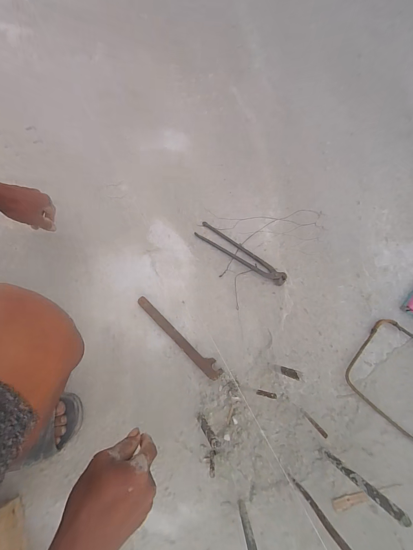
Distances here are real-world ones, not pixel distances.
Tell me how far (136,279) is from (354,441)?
577 mm

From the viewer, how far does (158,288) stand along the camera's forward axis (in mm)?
653

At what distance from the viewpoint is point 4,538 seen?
489 millimetres

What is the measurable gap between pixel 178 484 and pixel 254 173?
75.6 cm

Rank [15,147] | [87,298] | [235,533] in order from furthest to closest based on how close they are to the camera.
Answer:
[15,147]
[87,298]
[235,533]

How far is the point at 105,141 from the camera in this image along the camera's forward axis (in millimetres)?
816

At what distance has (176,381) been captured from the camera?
1.936 feet

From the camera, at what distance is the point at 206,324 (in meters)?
0.622

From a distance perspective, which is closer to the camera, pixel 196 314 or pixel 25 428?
pixel 25 428

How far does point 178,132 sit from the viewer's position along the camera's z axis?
0.796 m

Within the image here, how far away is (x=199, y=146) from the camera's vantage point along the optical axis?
0.785 metres

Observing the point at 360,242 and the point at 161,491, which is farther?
the point at 360,242

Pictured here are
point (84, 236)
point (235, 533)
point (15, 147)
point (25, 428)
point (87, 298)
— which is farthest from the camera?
point (15, 147)

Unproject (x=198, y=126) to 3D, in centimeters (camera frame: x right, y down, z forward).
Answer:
(-2.5, -43.8, 79.6)

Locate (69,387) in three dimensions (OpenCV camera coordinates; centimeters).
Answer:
(-30.0, 24.6, 59.3)

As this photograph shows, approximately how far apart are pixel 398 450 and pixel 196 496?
411mm

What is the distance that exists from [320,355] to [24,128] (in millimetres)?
1036

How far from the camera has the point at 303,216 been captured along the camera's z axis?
2.097ft

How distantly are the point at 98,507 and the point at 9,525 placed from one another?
0.426m

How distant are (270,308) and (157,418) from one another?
1.128 ft

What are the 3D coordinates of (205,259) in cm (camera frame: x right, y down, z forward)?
(-0.1, -3.9, 65.8)

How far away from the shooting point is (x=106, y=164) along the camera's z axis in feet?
2.586

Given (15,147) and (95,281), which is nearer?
(95,281)
